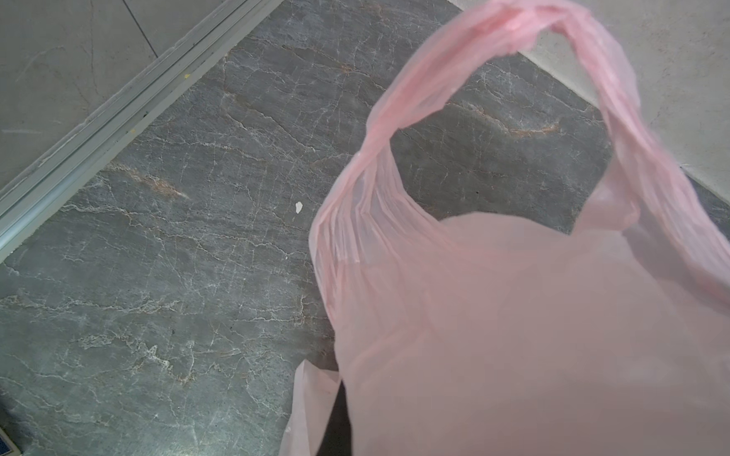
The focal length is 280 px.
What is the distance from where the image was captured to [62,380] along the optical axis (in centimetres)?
19.6

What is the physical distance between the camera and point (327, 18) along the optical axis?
0.314 meters

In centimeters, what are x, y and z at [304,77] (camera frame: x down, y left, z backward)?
(-14.9, 6.4, -29.0)

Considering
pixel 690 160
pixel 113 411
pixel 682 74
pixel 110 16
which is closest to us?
pixel 113 411

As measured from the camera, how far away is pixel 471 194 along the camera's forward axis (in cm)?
29.3

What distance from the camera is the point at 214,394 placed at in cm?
21.0

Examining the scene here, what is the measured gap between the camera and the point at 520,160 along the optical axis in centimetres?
31.6

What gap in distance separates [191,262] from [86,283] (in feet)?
0.237

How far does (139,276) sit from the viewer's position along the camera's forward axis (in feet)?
0.718

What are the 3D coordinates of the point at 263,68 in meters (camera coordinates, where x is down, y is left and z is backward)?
(-0.154, 0.105, -0.283)

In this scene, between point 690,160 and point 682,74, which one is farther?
point 690,160

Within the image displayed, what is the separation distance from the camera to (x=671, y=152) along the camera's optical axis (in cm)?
37.8

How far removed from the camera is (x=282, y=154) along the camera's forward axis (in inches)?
10.43

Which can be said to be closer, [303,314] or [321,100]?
[303,314]

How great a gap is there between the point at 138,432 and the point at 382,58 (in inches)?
14.94

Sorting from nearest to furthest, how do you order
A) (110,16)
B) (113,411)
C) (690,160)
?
(113,411) → (110,16) → (690,160)

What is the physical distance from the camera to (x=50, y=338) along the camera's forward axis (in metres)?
0.200

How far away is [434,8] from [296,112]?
0.231m

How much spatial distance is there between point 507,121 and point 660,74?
18.9 centimetres

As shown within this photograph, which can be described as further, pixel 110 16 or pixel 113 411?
pixel 110 16

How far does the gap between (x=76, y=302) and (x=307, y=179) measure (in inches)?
7.62

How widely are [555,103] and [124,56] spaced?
0.493m

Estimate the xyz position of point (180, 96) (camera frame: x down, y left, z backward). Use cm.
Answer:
(-11.6, 17.4, -26.0)
